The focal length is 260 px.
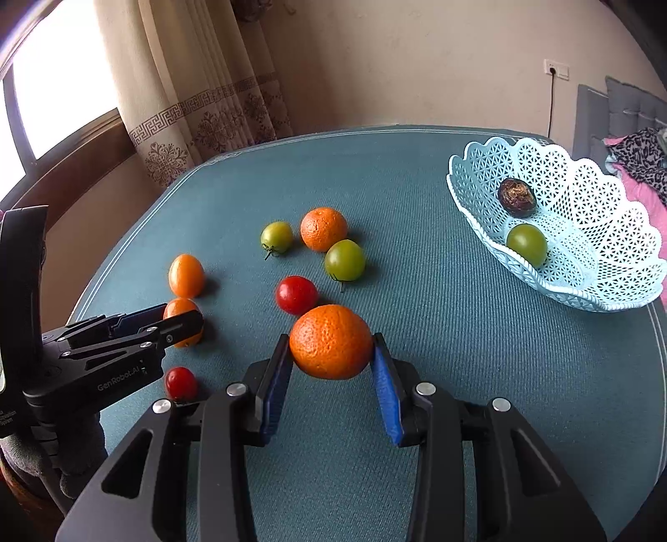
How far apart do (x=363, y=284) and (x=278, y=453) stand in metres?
0.133

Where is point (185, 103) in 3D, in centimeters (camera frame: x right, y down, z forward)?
(-44.2, -52.2, 55.5)

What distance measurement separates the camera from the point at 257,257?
0.239m

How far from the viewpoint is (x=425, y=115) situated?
1.096 m

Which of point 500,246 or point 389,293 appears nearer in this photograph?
point 500,246

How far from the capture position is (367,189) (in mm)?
278

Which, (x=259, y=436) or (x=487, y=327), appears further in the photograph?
(x=487, y=327)

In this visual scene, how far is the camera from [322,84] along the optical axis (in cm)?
108.0

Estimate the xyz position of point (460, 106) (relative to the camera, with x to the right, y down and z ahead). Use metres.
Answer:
(0.671, -0.877, 0.999)

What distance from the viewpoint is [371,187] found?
0.919ft

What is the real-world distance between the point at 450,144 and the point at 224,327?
1.288ft

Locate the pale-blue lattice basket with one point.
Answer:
(604, 287)

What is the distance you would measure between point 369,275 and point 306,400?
4.07 inches

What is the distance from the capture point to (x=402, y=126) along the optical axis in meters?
0.420

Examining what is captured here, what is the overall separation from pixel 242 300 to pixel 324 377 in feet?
0.422

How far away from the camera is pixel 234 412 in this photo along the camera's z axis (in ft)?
0.215

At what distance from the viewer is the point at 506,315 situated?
14.5 cm

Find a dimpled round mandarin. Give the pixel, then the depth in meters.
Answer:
(331, 341), 0.100 meters

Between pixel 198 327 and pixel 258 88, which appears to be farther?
pixel 258 88
